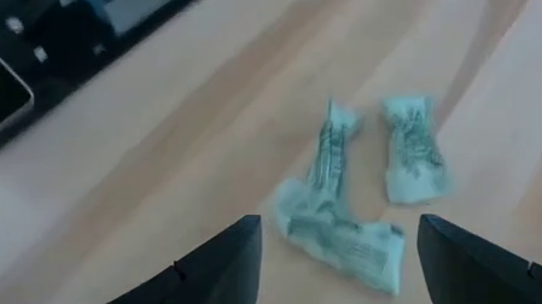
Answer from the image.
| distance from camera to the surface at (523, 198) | 14.5 cm |
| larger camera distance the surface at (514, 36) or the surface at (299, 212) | the surface at (514, 36) |
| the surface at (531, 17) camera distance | 20.8 cm |
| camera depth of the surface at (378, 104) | 18.9 cm |
